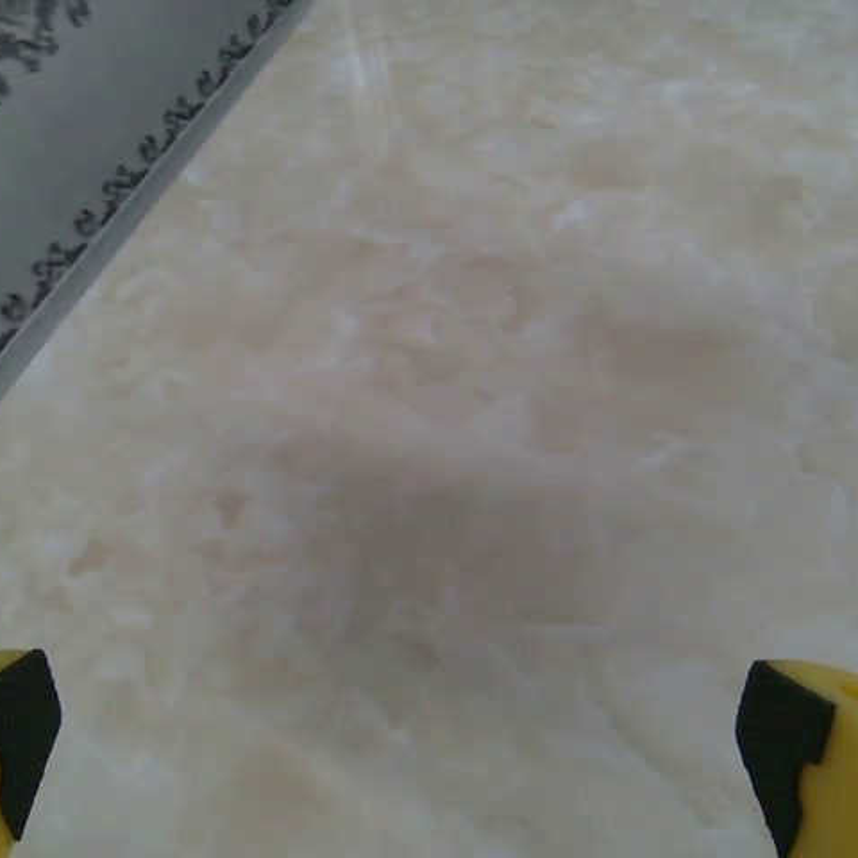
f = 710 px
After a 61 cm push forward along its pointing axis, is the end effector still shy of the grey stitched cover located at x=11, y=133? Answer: nope
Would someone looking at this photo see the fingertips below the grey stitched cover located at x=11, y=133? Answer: yep
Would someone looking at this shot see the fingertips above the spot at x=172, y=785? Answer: yep
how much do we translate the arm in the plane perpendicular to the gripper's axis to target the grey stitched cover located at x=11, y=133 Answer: 17.2 cm to the left, 5.7 cm up
